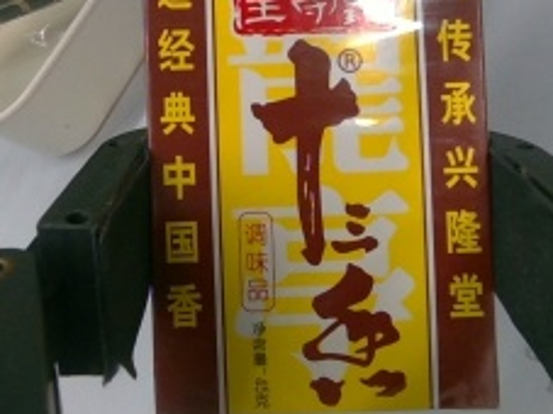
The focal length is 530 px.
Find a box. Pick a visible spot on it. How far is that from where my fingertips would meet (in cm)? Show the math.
Where the fingertips would meet: at (304, 171), depth ~ 11.4 cm
Box: at (325, 305), depth ~ 8.2 cm
Forward = object depth - fingertip depth = 8.2 - 11.4 = -3.2 cm
Right of the fingertips ~ 0.1 cm
Down from the fingertips ~ 1.9 cm
Straight-line distance = sqrt(forward**2 + right**2 + down**2) = sqrt((-3.2)**2 + 0.1**2 + 1.9**2) = 3.7 cm
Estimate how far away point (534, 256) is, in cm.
7.3
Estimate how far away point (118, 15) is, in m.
0.23
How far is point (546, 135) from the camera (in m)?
0.17
